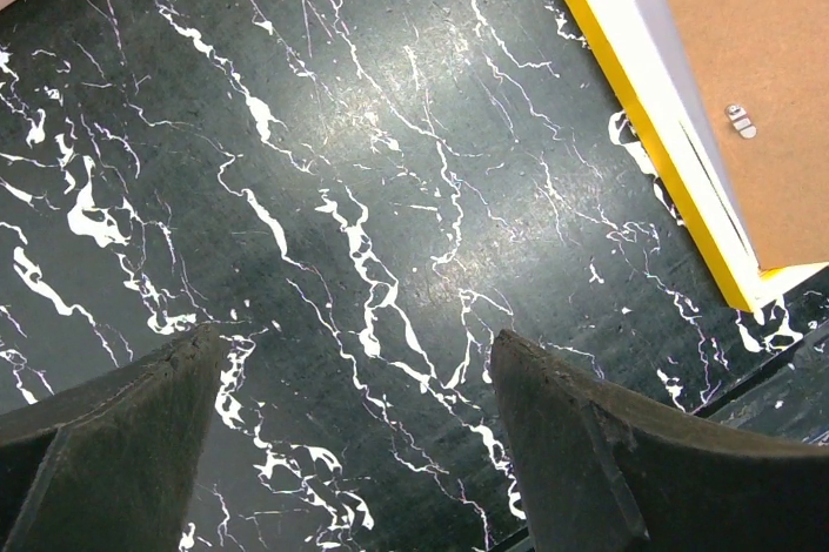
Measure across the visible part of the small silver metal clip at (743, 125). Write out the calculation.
Actual span ≈ 2.3 cm
Opposite edges: (730, 104), (751, 137)
Span in the image = sqrt((751 - 730)^2 + (137 - 104)^2) = 39 px
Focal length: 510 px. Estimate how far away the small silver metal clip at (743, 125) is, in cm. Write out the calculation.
Distance from the camera = focal length * actual span / span in the image = 510 * 2.3 / 39 = 30.1 cm
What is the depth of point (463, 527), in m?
0.372
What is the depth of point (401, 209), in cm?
33.0
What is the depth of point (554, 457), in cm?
10.0
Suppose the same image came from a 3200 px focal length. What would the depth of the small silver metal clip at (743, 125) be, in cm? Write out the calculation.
Distance from the camera = focal length * actual span / span in the image = 3200 * 2.3 / 39 = 188.7 cm
